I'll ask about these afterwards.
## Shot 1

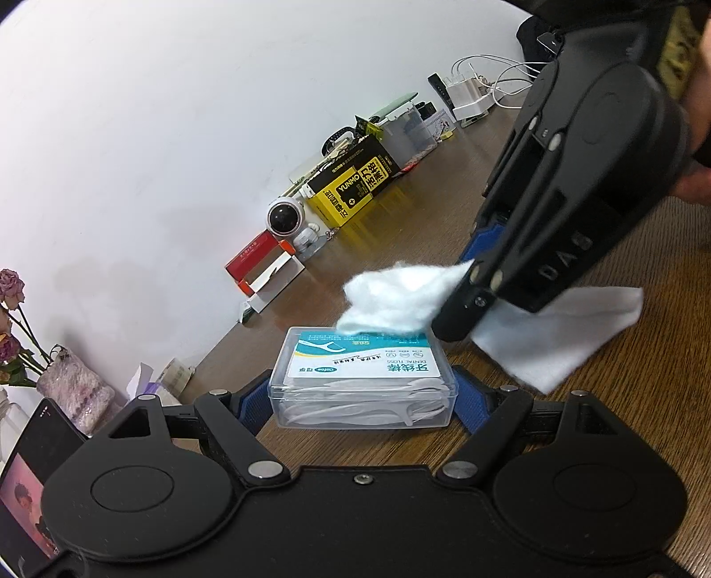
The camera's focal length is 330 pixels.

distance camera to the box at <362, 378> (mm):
124
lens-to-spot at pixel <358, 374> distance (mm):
127
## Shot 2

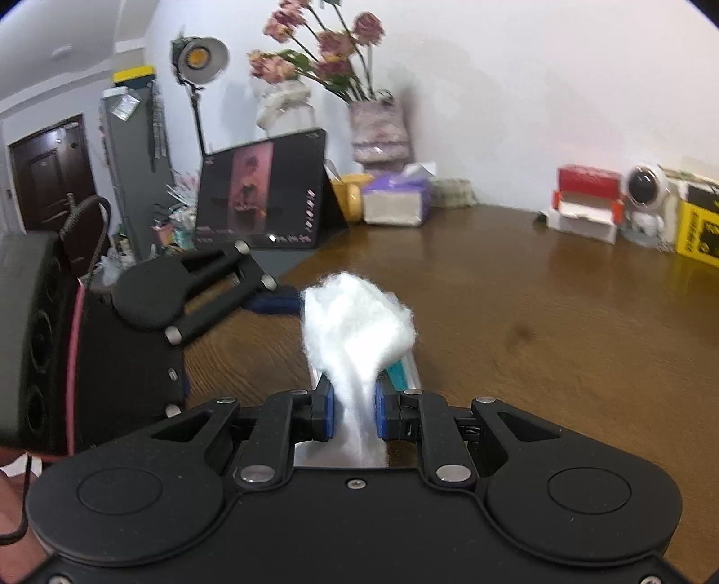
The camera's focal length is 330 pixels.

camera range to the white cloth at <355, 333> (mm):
129
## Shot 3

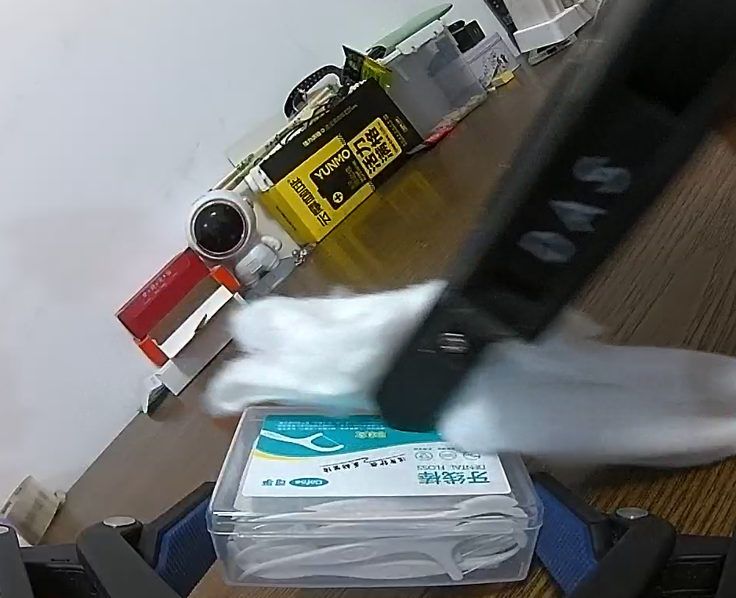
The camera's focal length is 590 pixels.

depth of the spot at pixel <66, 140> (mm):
540
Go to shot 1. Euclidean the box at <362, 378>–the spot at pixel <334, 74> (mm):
704
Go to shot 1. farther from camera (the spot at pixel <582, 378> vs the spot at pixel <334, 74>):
spot at pixel <334, 74>
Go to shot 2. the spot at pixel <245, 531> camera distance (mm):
41
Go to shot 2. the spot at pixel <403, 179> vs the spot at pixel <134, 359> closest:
spot at pixel <134, 359>
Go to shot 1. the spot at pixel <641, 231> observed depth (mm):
146
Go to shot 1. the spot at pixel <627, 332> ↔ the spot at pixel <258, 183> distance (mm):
597
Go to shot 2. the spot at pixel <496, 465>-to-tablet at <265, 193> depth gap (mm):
448
